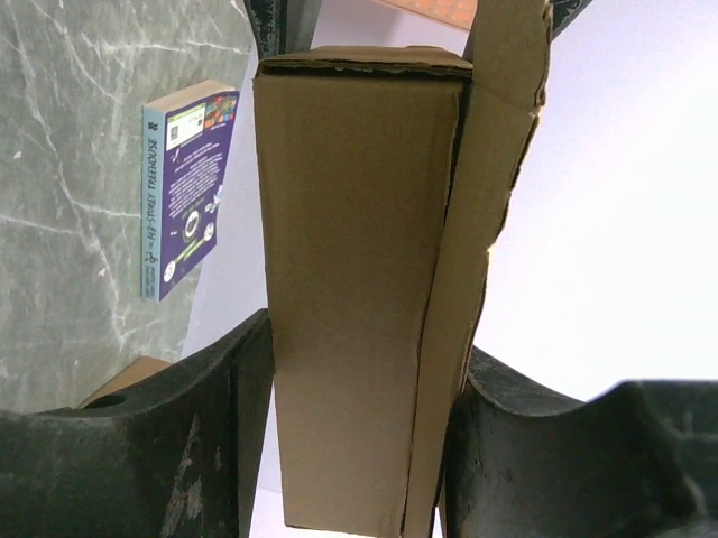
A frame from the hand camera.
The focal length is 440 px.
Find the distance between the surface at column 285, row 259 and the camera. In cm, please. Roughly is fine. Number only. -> 12
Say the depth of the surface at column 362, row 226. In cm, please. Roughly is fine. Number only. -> 11
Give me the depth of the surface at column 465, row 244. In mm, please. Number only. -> 88
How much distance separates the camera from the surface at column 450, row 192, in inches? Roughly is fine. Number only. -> 4
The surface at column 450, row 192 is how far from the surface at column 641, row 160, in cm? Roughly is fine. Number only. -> 61
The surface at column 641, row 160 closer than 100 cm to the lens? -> yes
